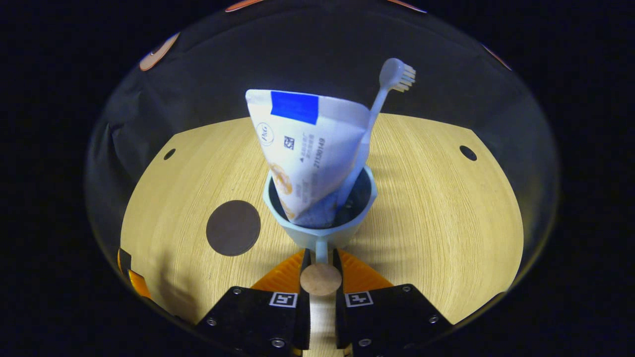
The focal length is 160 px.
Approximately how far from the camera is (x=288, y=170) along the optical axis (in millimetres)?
75

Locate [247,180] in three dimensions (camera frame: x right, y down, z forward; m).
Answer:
(-0.121, -0.005, 0.250)

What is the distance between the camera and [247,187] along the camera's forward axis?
241 mm

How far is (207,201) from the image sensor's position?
228mm

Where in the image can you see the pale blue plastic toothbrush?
(382, 99)

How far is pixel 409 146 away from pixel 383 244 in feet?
0.761

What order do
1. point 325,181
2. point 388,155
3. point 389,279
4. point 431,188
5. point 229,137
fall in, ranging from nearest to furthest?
point 325,181
point 389,279
point 431,188
point 388,155
point 229,137

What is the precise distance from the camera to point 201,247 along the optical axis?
0.175m

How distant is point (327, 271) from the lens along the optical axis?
0.281 ft

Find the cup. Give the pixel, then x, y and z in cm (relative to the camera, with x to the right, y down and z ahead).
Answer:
(322, 236), at (0.3, 4.1, 10.2)

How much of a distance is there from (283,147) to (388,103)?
376 millimetres

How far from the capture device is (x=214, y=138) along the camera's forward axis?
0.356 meters

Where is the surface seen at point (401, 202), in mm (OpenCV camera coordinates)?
(120, 33, 209)

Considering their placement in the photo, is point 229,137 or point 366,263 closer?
point 366,263

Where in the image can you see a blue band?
(294, 107)

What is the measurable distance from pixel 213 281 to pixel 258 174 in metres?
0.210

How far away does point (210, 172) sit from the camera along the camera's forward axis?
0.271m

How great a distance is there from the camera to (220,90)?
293 millimetres

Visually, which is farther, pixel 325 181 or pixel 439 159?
pixel 439 159

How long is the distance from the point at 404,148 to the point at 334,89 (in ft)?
0.700
